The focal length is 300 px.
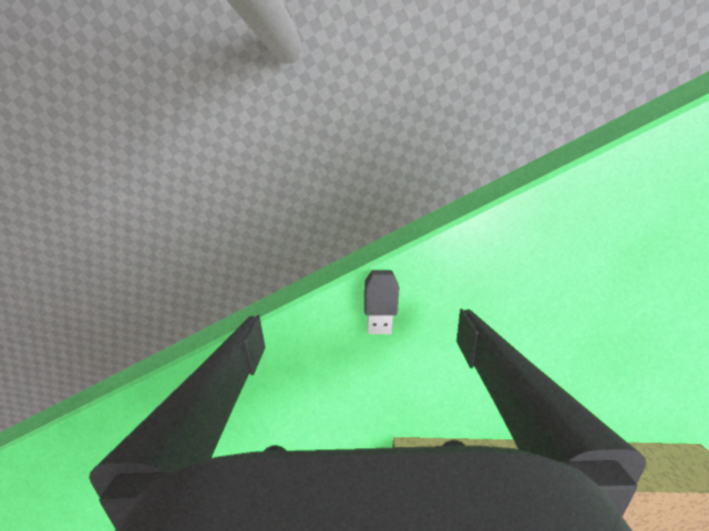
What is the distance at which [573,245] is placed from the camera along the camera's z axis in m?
0.14

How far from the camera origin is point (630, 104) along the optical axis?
95.3 cm

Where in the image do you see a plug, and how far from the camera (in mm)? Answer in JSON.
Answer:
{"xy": [381, 301], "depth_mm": 139}

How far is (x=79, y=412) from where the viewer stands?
0.17m

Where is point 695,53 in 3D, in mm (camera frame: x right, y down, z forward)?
(1027, -639, 903)

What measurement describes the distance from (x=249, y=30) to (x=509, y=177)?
3.372ft

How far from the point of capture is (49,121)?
944 mm

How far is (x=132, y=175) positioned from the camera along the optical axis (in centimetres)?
101.0

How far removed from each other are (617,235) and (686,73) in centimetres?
132.6

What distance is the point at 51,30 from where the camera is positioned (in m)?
0.86

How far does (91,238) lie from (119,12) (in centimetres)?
72.4

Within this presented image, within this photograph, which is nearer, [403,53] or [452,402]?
[452,402]

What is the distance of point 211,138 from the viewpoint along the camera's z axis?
3.185 feet

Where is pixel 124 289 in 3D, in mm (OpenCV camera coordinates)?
(-897, 93, 1170)

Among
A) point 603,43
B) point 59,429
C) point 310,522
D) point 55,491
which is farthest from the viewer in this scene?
point 603,43

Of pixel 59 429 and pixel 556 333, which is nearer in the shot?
pixel 556 333

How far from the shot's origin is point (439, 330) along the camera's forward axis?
157 mm

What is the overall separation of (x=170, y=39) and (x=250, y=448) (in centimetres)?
113.0
